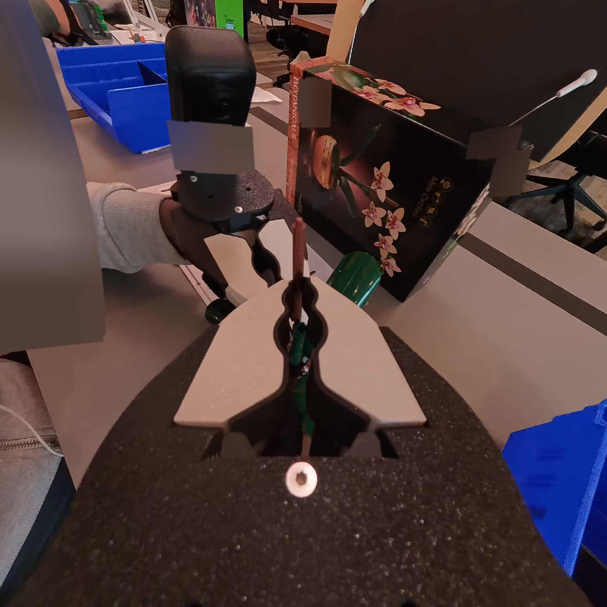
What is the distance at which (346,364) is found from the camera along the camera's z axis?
7.9 cm

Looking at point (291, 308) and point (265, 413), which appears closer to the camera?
point (265, 413)

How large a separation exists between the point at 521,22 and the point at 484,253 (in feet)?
0.92

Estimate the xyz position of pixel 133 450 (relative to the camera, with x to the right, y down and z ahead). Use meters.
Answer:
(-0.038, 0.033, 0.057)

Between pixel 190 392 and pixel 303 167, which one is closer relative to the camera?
pixel 190 392

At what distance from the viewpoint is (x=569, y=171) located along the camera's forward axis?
2.22 metres

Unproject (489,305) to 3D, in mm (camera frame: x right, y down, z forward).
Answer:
(267, 3, 364)

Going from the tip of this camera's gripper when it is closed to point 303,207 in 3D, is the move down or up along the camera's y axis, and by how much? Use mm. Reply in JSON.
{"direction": "up", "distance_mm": 145}

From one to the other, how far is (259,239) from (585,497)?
0.24m

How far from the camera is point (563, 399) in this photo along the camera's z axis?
0.29 metres

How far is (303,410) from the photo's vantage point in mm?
171

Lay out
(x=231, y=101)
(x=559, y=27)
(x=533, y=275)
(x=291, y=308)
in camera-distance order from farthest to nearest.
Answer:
(x=533, y=275) → (x=559, y=27) → (x=231, y=101) → (x=291, y=308)

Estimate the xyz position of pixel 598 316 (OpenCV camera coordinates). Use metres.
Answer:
(0.430, 0.019, 0.371)

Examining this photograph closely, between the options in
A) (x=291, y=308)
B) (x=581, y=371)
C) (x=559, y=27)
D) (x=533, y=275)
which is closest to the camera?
(x=291, y=308)

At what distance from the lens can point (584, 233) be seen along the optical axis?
1.72 metres

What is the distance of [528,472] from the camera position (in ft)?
0.62

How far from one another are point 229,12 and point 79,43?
0.51 meters

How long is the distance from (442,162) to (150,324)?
34.2 cm

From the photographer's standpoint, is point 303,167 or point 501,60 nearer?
point 501,60

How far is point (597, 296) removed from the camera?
0.40m

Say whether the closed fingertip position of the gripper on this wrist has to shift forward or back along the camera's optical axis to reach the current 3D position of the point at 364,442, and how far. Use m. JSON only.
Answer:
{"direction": "back", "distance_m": 0.085}

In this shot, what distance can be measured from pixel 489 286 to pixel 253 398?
436 mm

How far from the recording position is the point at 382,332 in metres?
0.09

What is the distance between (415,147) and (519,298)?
293 mm

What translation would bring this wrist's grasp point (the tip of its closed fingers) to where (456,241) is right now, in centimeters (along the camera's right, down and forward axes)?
(17.5, -6.0, 14.5)

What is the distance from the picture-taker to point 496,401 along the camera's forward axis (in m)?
0.28

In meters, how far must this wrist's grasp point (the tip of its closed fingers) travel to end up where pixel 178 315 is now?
0.22
